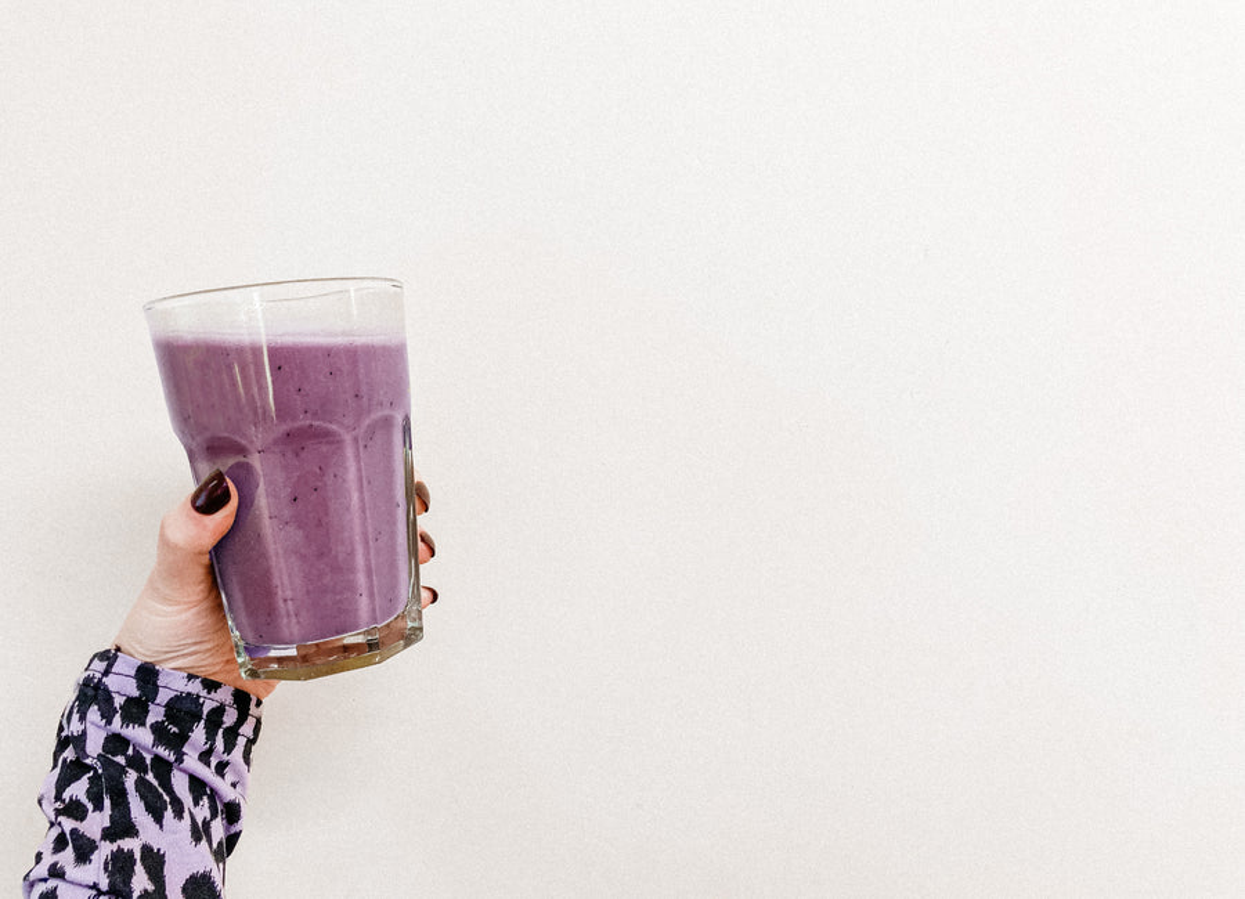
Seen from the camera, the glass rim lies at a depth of 38.0 cm.
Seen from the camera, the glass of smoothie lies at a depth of 38.9 cm.
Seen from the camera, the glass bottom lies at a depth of 41.1 cm.
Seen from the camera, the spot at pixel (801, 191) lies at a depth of 51.0 cm.
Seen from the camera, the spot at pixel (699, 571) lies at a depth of 54.0 cm.
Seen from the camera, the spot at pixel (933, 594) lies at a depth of 54.4 cm.
